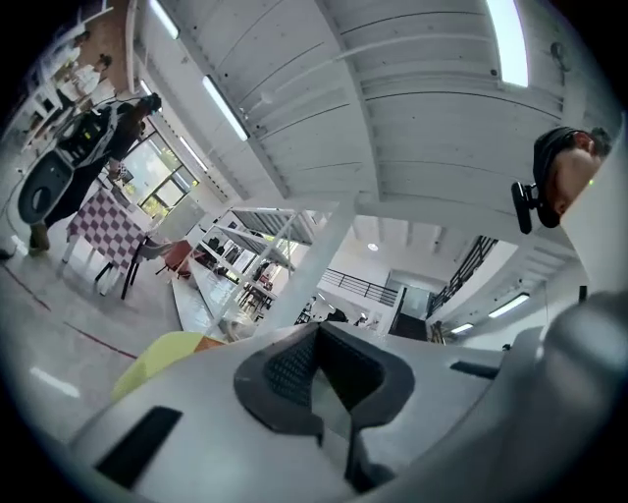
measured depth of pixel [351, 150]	171 cm
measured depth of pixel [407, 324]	471 cm
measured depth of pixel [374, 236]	808 cm
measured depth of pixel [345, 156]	183 cm
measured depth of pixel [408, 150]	133 cm
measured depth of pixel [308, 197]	275 cm
